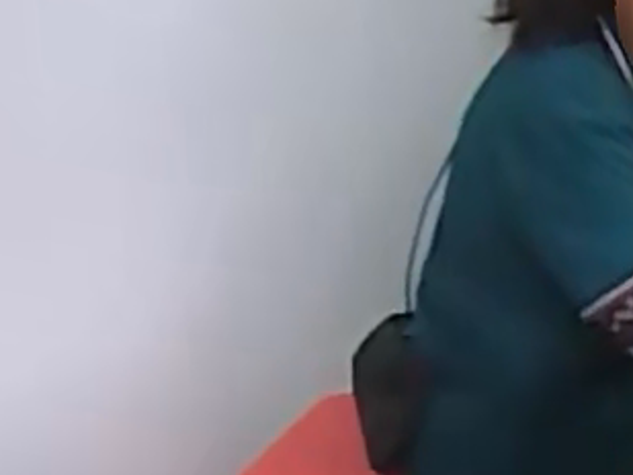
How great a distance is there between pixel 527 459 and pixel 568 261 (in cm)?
21.4

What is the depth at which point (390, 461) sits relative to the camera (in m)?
1.520

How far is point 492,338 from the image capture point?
1.411m

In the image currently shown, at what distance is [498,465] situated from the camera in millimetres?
1411

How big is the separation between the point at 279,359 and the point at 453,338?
26.9 centimetres

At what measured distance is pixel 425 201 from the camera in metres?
1.487

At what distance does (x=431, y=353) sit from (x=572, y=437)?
206mm

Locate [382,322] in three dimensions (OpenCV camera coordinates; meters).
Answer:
(0.071, 0.092, 1.542)

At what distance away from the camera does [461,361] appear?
4.752ft

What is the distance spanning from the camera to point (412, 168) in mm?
1473

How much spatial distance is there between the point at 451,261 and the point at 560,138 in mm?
196

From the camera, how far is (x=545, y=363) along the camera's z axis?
133.5 cm

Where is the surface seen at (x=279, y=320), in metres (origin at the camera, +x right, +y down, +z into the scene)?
(-0.029, 0.068, 1.180)

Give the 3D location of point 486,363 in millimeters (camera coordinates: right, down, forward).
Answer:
(171, 127, 1423)

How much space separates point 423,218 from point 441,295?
9.0 cm

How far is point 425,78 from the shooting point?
4.604 ft

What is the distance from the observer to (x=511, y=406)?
139.8 cm
